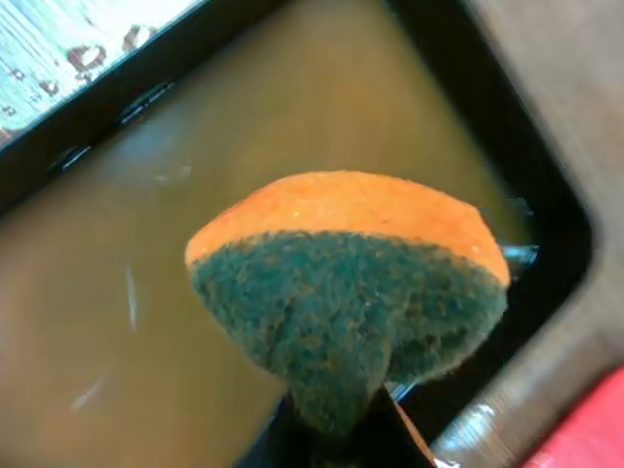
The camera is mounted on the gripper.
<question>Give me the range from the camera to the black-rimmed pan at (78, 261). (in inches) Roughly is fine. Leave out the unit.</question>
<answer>7</answer>
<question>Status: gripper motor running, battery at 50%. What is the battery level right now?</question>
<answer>The battery is at 50%.</answer>
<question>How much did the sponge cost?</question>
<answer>The photo can't show that.</answer>
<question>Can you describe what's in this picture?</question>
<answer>A two-coloured sponge is held by a gripper above a dark-rimmed, shallow rectangular pan, with a bright red object at the corner of the view.</answer>
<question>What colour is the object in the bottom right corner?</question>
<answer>Red</answer>
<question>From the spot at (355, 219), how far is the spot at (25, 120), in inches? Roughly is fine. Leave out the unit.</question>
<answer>6</answer>
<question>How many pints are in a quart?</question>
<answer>Two pints</answer>
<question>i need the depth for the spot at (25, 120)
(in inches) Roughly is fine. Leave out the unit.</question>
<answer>6</answer>
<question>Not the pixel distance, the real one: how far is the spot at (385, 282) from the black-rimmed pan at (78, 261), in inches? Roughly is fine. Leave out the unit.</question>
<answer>6</answer>
